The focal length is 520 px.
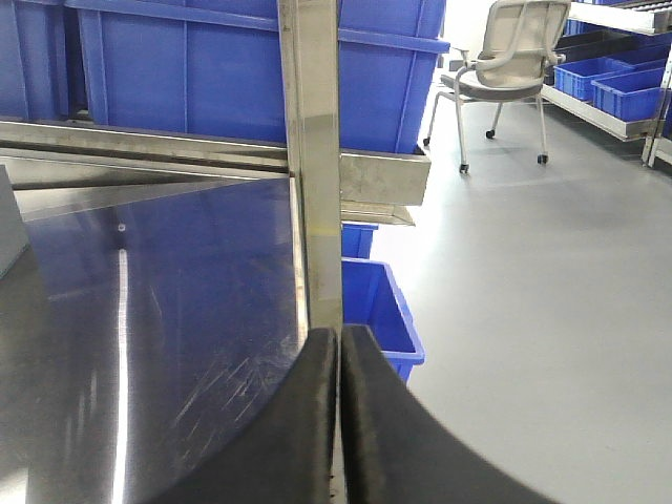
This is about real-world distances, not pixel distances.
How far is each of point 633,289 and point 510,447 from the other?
2.932 feet

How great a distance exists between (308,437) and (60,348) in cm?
33.9

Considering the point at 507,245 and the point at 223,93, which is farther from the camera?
the point at 507,245

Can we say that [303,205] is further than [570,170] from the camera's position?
No

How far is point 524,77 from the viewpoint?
2740 millimetres

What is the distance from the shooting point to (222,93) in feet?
2.260

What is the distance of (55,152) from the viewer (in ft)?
2.103

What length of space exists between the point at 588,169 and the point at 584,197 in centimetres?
39.4

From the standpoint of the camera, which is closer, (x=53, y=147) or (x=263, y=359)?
(x=263, y=359)

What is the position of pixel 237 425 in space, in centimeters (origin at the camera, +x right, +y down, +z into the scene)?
(-5.5, 10.7, 29.3)

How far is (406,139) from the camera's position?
2.442 feet

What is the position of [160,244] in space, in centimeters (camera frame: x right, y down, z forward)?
(-16.5, 0.9, 49.0)

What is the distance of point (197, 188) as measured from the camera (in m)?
0.617

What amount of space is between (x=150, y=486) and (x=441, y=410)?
121.1 centimetres

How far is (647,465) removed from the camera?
119.9 cm

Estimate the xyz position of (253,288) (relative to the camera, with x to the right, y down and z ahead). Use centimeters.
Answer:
(-6.6, 4.3, 42.0)

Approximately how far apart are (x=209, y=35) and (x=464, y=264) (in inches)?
60.46

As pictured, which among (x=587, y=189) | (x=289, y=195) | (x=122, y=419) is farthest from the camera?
(x=587, y=189)

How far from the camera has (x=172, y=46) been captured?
0.657 meters

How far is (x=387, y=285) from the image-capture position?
3.806ft

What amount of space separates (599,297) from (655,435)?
590 mm

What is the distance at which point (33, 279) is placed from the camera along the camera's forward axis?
0.435 meters

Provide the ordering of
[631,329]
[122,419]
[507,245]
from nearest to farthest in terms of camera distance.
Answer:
[122,419] < [631,329] < [507,245]
